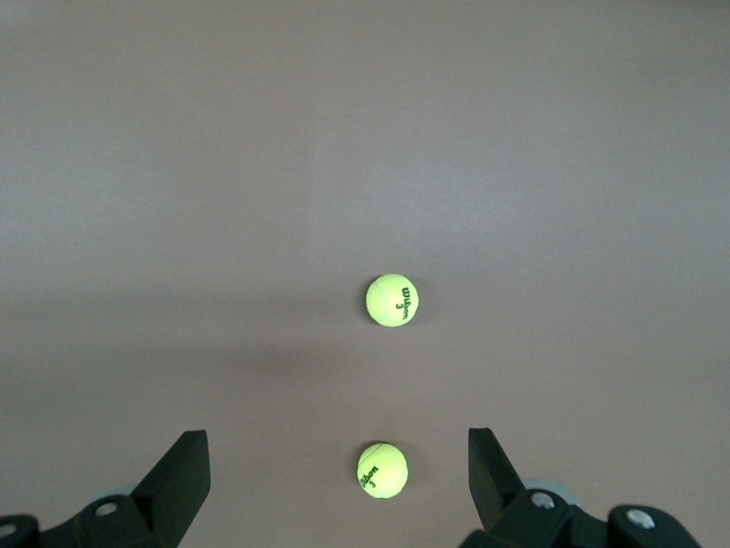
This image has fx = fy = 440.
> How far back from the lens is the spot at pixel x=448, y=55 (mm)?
582mm
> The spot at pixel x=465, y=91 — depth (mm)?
586mm
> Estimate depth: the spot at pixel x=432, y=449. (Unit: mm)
628mm
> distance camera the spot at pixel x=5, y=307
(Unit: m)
0.601m
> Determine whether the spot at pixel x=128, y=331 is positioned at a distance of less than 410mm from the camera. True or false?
false
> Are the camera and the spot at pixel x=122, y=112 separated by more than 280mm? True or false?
true
